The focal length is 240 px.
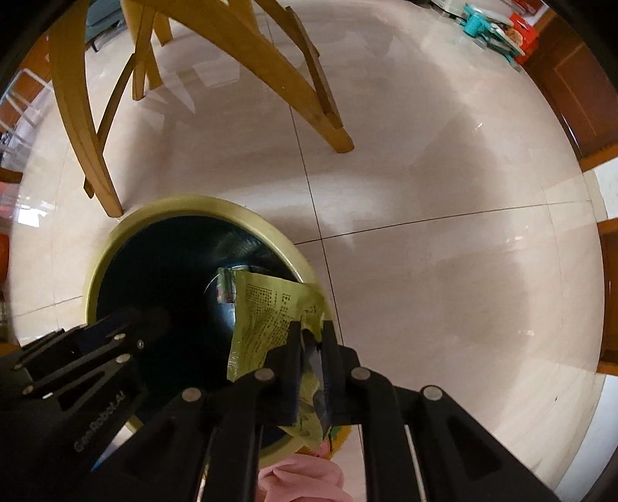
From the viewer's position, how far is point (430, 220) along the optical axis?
42.3 centimetres

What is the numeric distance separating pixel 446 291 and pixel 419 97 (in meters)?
0.486

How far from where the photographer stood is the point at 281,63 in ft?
0.600

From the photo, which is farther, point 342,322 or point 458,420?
point 342,322

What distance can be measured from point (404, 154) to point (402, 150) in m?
0.010

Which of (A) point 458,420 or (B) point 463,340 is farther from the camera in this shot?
(B) point 463,340

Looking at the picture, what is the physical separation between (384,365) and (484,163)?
544mm

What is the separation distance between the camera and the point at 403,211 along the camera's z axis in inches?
16.60

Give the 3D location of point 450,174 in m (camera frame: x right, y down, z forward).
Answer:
(0.315, -0.205, 0.432)

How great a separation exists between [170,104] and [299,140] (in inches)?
14.52

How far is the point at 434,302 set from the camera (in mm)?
412

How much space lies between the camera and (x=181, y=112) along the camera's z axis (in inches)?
16.30

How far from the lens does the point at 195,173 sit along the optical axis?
408mm

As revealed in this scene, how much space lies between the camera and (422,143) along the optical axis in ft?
1.424

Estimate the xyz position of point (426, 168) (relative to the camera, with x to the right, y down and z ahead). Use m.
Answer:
(0.248, -0.208, 0.430)

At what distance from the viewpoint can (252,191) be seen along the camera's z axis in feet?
1.349
